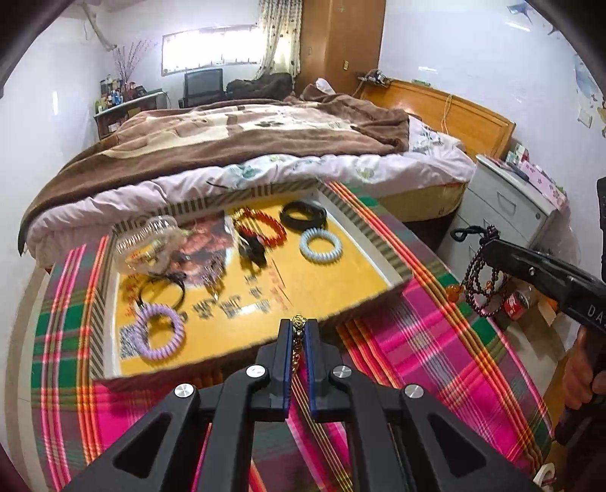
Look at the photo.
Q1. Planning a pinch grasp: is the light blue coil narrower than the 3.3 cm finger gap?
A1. No.

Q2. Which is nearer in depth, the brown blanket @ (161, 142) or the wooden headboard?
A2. brown blanket

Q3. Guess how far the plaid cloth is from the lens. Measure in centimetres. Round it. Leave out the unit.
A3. 21

